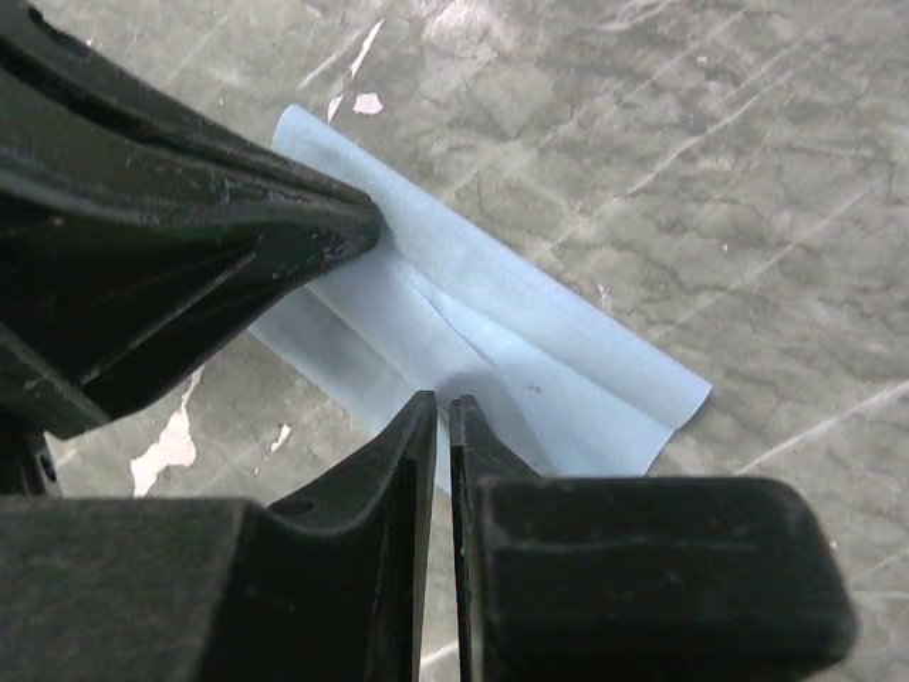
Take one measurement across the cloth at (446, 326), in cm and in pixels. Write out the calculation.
True span ≈ 6.3 cm
Endpoints: (377, 430), (502, 245)
Apparent span = √((502 − 377)² + (430 − 245)²) = 223 px
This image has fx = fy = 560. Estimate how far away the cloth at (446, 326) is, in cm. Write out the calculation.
Depth = focal length × true span ÷ apparent span = 560 × 6.3 ÷ 223 = 15.8 cm
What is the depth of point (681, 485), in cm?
4.3
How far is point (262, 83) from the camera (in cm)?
16.8
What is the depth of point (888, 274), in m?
0.127
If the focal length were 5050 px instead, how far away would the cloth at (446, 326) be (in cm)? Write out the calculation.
Depth = focal length × true span ÷ apparent span = 5050 × 6.3 ÷ 223 = 142.7 cm
